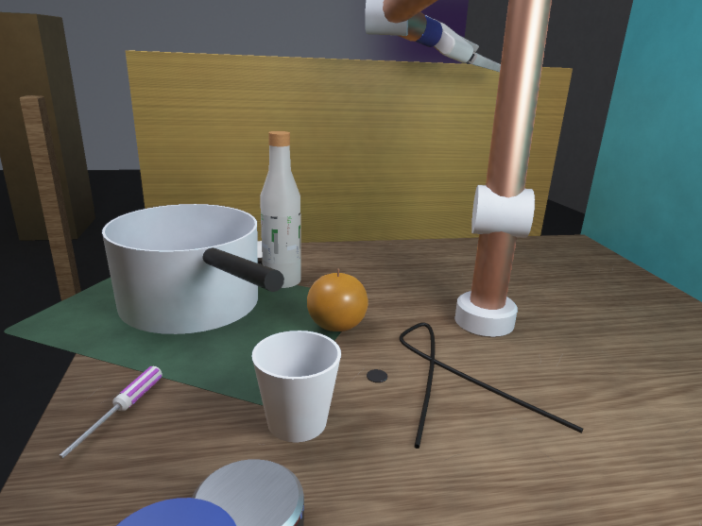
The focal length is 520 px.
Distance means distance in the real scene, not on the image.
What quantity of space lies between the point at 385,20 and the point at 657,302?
2.026 feet

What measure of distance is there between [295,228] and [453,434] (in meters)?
0.395

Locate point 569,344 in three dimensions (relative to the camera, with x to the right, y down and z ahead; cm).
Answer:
(28.8, 10.8, 68.1)

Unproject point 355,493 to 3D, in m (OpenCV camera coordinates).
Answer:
(0.004, 0.197, 0.439)

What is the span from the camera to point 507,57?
0.608m

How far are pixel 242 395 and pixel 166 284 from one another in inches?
7.05

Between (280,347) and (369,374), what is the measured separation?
5.04 inches

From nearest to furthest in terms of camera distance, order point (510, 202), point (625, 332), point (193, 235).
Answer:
point (510, 202)
point (625, 332)
point (193, 235)

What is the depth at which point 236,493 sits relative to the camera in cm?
39.2

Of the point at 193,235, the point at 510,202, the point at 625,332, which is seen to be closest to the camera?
the point at 510,202

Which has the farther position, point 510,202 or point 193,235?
point 193,235

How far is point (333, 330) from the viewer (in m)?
0.668

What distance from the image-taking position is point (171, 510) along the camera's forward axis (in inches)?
11.75

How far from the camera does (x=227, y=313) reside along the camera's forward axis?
68.8 centimetres

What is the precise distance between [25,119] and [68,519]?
6.216 feet

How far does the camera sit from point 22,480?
0.441 meters

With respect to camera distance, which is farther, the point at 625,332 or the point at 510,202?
the point at 625,332

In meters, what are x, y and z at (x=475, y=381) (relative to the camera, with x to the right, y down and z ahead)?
(0.142, 0.135, 0.589)

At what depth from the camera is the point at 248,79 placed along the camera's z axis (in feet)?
3.441

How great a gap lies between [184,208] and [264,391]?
16.57 inches

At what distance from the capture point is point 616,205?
100.3cm

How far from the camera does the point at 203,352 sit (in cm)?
63.1
